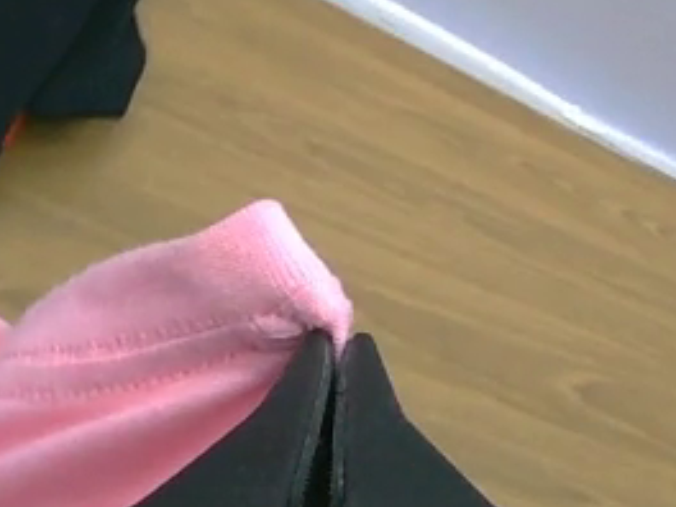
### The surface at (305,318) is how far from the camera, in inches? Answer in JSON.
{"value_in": 5.8}

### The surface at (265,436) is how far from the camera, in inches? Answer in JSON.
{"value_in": 4.0}

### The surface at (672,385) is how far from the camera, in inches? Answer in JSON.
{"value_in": 25.4}

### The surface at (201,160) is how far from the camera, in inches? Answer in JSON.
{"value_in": 21.6}

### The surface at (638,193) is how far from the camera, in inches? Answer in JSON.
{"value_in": 29.5}

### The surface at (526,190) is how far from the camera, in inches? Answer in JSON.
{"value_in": 26.8}

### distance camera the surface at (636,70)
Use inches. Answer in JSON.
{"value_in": 29.6}

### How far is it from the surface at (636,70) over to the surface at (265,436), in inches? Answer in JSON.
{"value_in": 27.9}

